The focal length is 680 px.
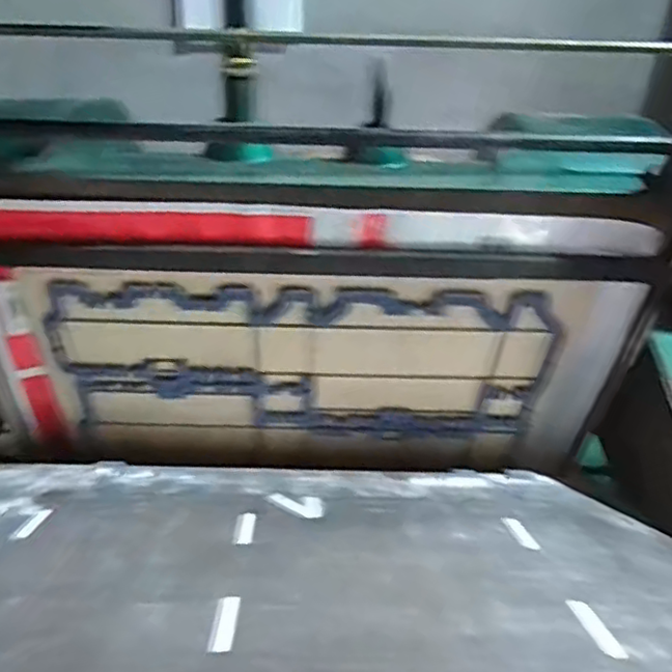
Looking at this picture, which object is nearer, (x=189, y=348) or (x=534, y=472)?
(x=189, y=348)

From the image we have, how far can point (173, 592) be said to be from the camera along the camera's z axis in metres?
0.686

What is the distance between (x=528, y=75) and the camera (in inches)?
84.19

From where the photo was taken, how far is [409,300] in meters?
0.943

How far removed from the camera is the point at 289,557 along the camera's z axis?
0.776 m

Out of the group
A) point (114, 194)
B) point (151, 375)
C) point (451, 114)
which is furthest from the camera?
point (451, 114)

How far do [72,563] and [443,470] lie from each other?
2.022ft

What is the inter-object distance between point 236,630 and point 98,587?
0.179m

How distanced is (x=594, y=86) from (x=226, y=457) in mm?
1815

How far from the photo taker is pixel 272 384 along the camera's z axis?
104.3 centimetres

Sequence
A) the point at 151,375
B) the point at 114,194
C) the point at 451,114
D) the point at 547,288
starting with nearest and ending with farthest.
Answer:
the point at 114,194
the point at 547,288
the point at 151,375
the point at 451,114

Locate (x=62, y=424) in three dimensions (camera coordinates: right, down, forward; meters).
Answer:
(-0.457, 0.148, 1.111)

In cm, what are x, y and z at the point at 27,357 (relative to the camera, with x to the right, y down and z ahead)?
(-48.0, 3.3, 103.6)

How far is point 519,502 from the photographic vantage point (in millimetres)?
1005

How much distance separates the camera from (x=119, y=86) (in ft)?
4.995

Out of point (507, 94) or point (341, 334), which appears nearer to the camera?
point (341, 334)

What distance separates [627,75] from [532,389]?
5.586 feet

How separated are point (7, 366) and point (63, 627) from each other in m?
0.545

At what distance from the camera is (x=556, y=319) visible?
3.193 feet

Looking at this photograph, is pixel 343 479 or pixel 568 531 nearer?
pixel 568 531

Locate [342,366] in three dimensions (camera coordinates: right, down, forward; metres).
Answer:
(0.010, 0.046, 1.017)

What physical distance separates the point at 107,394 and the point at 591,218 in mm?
758

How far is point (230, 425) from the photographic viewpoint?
1.125 m
